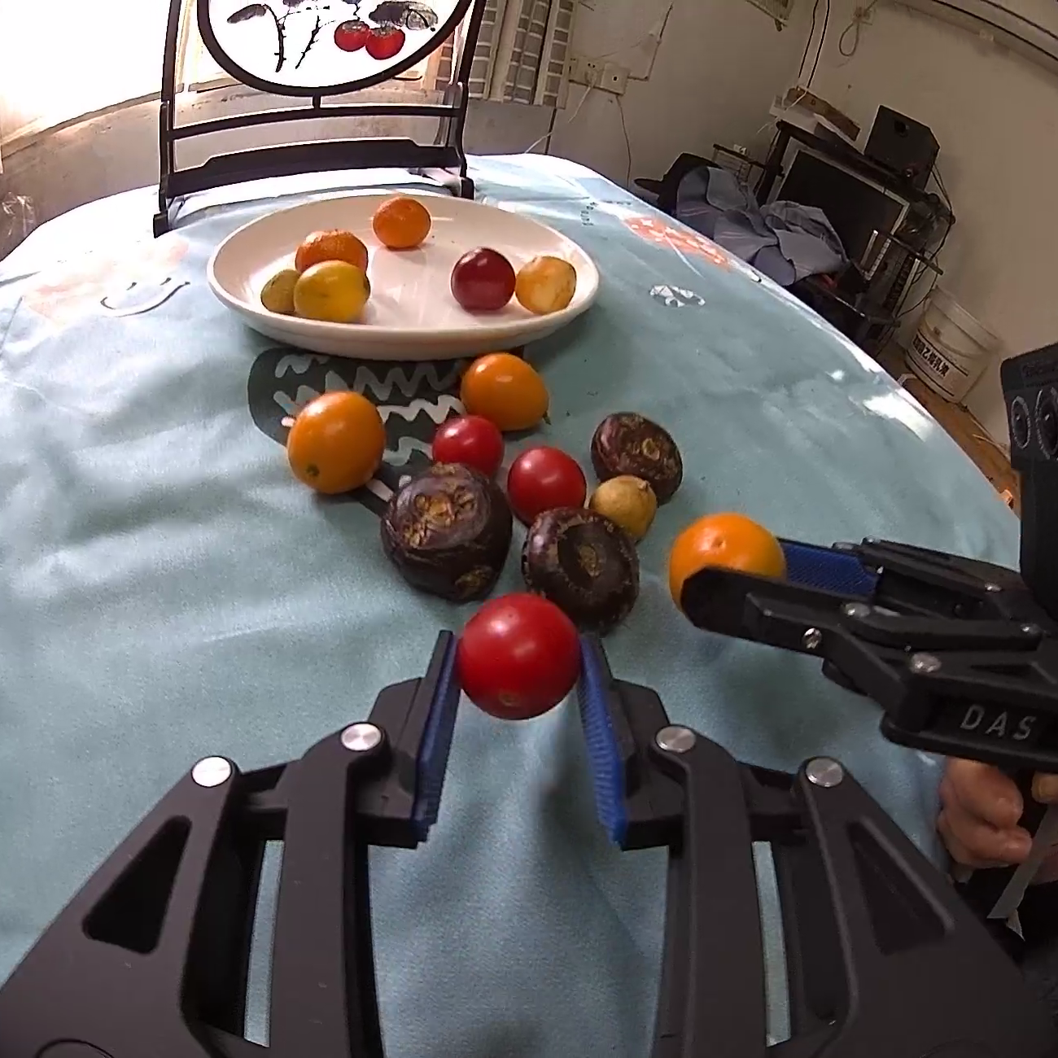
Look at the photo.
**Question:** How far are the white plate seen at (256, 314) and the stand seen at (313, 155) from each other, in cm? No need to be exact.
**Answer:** I get 39 centimetres.

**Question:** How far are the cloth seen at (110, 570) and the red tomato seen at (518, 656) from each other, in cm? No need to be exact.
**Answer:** I get 16 centimetres.

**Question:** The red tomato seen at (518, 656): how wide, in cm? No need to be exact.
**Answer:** 3 centimetres

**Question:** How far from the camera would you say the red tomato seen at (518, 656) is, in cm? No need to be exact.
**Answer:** Somewhere near 11 centimetres.

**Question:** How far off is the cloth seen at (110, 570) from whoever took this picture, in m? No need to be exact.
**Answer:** Roughly 0.14 metres.

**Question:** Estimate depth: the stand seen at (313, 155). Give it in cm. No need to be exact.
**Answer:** 42 centimetres, roughly.

